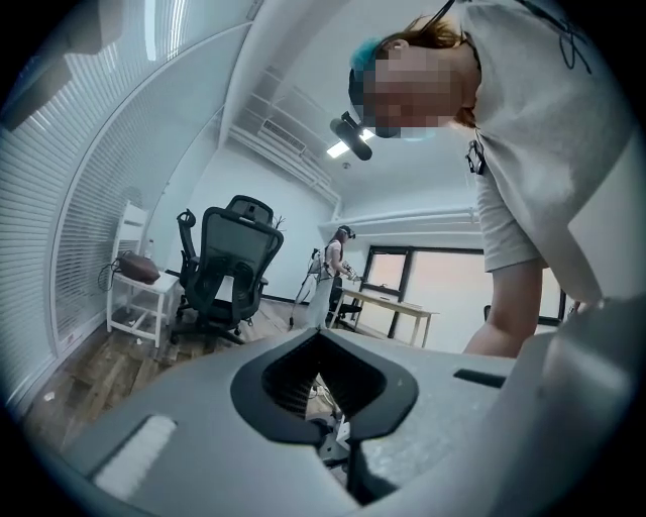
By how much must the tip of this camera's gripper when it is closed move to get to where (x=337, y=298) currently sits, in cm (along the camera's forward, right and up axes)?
(247.6, 26.6, -67.2)

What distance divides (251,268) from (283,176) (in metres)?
2.91

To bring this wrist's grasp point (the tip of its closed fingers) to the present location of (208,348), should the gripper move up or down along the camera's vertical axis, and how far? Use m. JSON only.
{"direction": "down", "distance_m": 0.671}

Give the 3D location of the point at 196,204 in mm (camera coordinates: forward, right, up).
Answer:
(2095, -2135, 890)

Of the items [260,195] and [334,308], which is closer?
[334,308]

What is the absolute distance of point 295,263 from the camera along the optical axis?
137.16 inches

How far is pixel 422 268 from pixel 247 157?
4038 mm

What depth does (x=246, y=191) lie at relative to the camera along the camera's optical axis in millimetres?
2675

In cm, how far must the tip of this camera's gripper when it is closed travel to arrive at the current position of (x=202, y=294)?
104.8

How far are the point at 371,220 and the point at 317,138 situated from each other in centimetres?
198.9

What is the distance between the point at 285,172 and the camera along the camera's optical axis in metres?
3.19

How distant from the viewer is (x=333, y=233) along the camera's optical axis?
414.2 cm

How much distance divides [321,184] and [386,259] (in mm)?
2231

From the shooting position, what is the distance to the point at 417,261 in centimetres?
261.1

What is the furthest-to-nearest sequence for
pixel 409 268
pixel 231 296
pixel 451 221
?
pixel 409 268 → pixel 451 221 → pixel 231 296

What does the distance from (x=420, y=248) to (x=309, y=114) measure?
3.23m

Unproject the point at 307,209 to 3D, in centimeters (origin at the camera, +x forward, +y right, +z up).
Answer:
(364.0, -35.6, 115.9)

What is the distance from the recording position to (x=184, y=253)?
49.29 inches

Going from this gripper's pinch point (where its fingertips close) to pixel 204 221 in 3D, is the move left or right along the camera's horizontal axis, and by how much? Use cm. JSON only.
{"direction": "left", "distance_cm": 71.1}

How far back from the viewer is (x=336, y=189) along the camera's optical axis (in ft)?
12.38

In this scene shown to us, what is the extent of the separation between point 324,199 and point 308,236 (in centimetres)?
116.8

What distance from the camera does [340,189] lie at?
12.693ft

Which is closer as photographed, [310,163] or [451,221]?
[451,221]

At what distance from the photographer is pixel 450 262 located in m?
2.14

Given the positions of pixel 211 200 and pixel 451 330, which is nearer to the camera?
pixel 451 330

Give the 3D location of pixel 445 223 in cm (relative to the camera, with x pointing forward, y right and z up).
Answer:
(189.3, 185.1, 49.5)

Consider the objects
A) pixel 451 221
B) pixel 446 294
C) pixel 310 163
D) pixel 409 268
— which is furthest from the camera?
pixel 310 163
